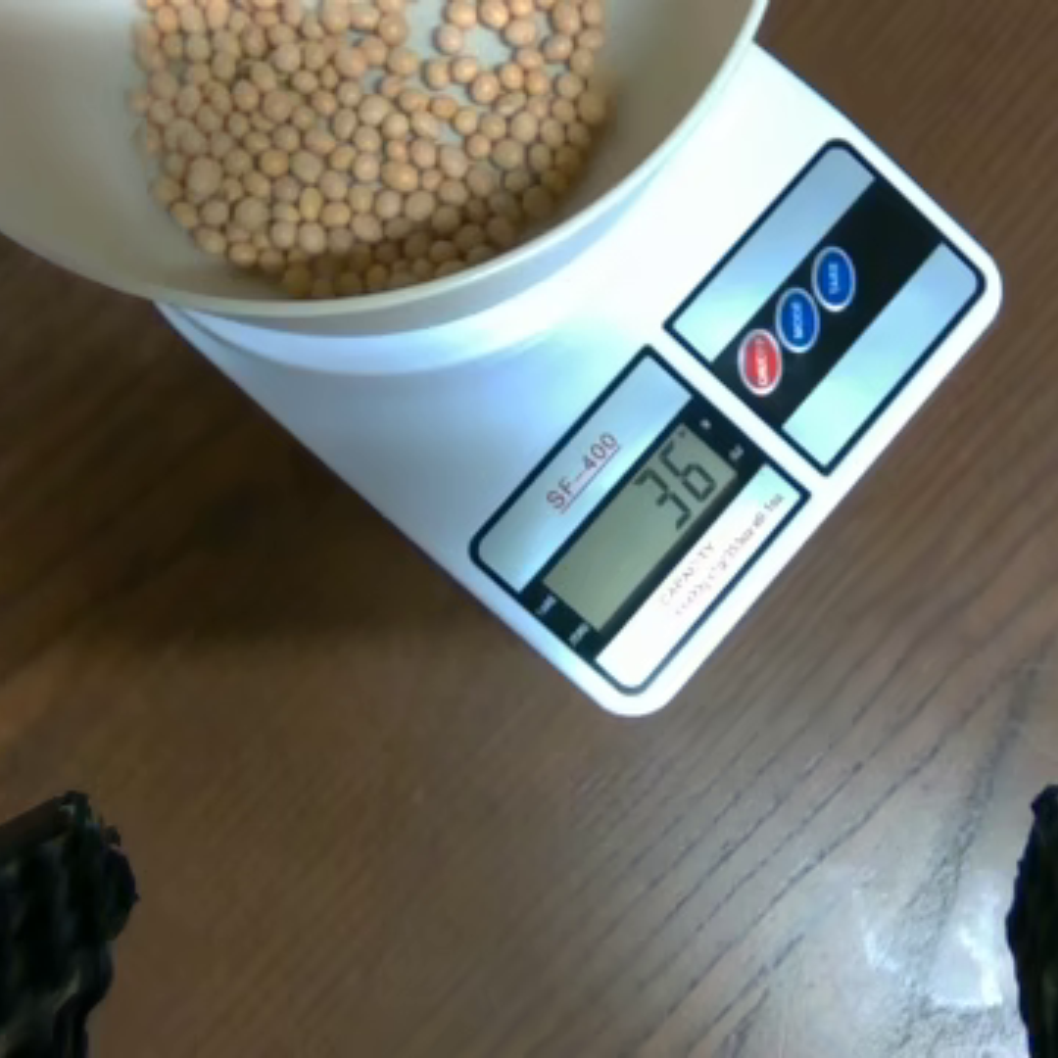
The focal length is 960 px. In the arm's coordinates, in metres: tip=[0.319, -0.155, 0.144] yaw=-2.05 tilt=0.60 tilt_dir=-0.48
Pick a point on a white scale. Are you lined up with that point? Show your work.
White scale: at (612, 468)
Spot straight below the gripper: (573, 743)
Error right in the image ≈ 0.009 m
Error up in the image ≈ 0.068 m
Image right, in the arm's axes = (cos(yaw), sin(yaw)) = (cos(-2.05), sin(-2.05)) = (-0.461, -0.887)
Image up, in the arm's axes = (-sin(yaw), cos(yaw)) = (0.887, -0.461)
Move = error right · image right + error up · image up = 0.009 · (-0.461, -0.887) + 0.068 · (0.887, -0.461) = (0.056, -0.039) m
Goal = tip + move = (0.319, -0.155) + (0.056, -0.039) = (0.375, -0.194) m
Distance to move = √(0.056² + (-0.039)²) = 0.068 m
Lined up (within 0.02 m)? 0.068 ≥ 0.02, so no
